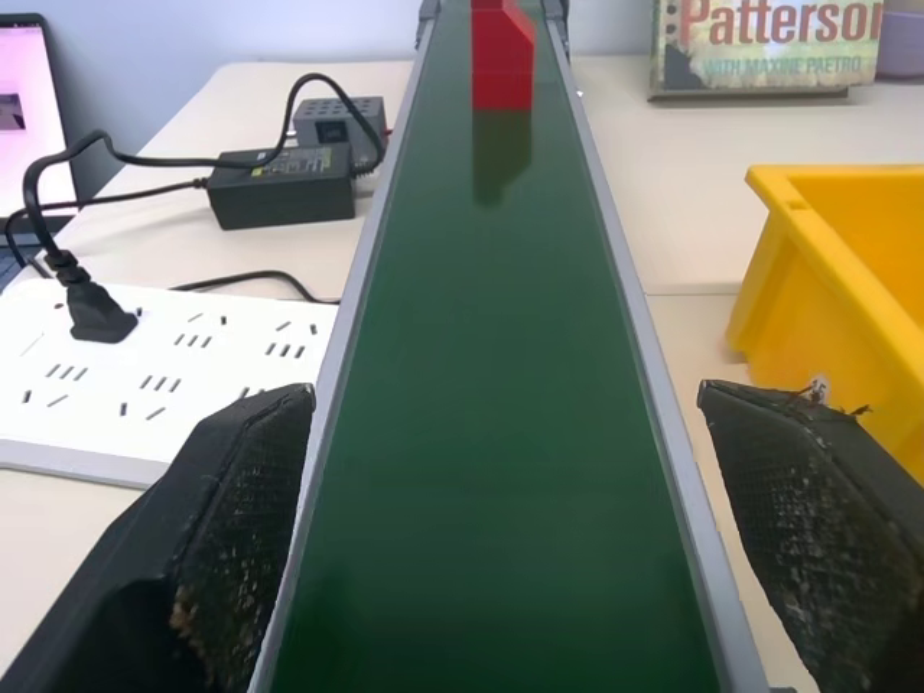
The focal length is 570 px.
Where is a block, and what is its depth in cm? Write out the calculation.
Pixel: (504, 59)
Endpoints: (472, 54), (534, 54)
Apparent size = 534 − 472 = 62 px
Actual size ≈ 3.0 cm
Depth = focal length × actual size / apparent size = 570 × 3.0 / 62 = 27.6 cm
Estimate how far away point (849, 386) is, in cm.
17.0
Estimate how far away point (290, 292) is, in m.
0.312
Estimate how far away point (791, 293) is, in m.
0.204
